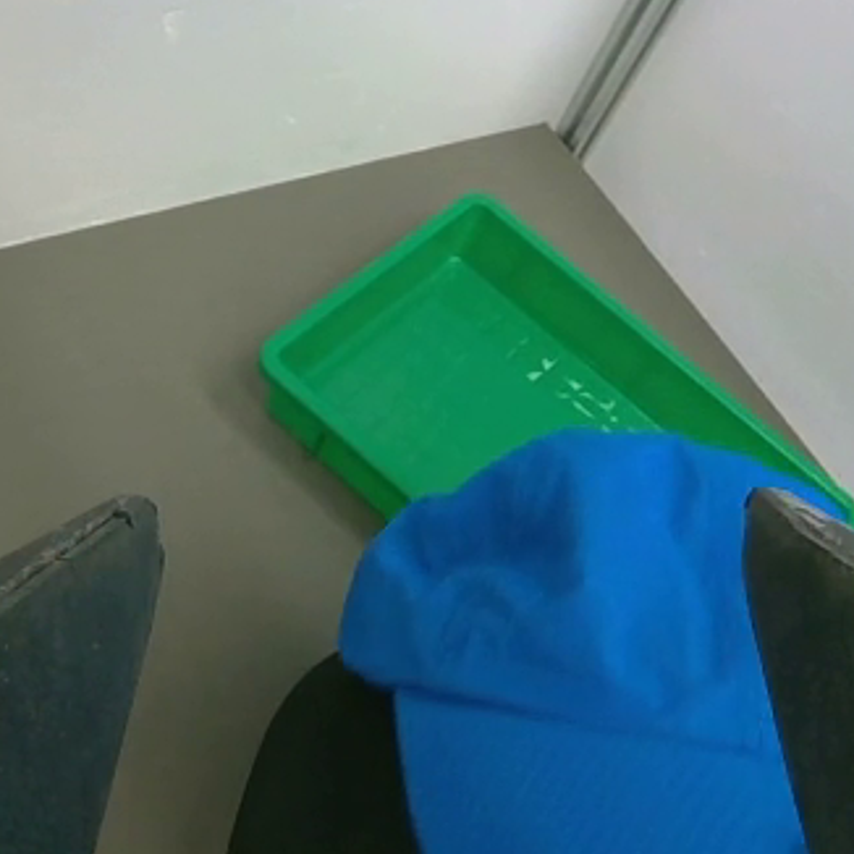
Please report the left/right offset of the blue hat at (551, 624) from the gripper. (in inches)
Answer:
right 1.1 in
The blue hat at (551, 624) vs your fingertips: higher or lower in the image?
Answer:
lower
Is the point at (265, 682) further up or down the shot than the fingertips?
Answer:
down
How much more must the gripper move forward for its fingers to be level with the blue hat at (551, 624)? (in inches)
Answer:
1.9 in
